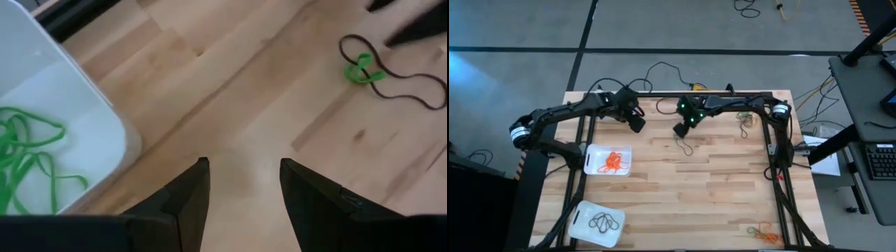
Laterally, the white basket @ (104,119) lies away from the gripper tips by 12.6 centimeters left.
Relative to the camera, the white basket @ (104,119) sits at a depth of 21.6 centimeters.
